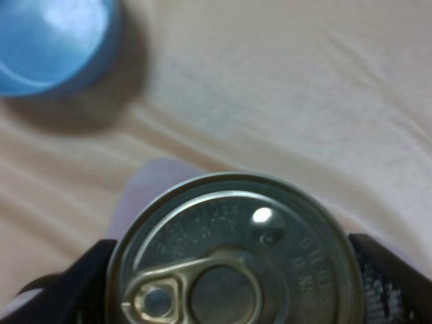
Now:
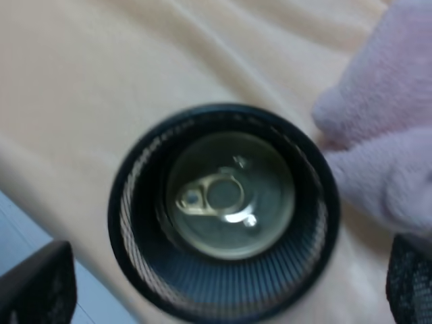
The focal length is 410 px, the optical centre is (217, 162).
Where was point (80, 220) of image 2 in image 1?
out of view
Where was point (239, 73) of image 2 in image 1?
[51, 228]
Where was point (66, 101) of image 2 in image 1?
out of view
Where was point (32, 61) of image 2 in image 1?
out of view
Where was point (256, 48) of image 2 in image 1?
[62, 205]
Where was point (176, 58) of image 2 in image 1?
out of view
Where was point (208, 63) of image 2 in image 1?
[22, 225]
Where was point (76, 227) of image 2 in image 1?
out of view
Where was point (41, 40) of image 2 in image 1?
out of view
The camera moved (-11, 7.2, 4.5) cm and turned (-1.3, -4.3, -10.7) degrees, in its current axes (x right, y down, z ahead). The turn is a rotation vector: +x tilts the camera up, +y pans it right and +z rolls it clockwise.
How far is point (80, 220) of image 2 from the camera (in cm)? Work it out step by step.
Match in image 1: out of view, so can't triangulate
Depth by eye ~ 25.3 cm
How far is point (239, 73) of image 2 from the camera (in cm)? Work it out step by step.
Match in image 1: (51, 228)
Lens distortion: small
Corrected for the turn = (51, 228) rotated by (1.3, 4.3, 10.7) degrees = (78, 189)
Disparity in x = 78 - 239 = -161 px
Pixels from centre = 78 - 217 = -139 px
Depth = (focal length * move right - pixels from centre * move ahead) / disparity = (410 * (-11) - (-139) * 4.5) / (-161) = (-4510 - (-625.5)) / (-161) = -3884.5 / (-161) = 24.1 cm
